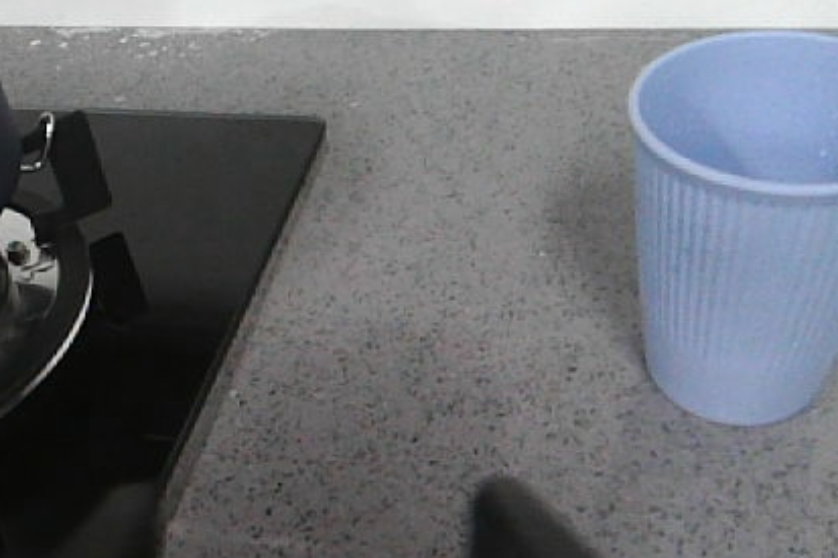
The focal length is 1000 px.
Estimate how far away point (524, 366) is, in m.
0.36
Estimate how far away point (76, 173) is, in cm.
42.2
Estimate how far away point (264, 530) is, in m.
0.32
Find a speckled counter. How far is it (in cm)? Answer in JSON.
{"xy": [481, 224], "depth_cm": 42.8}
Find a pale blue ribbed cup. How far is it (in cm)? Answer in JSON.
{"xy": [784, 224], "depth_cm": 25.7}
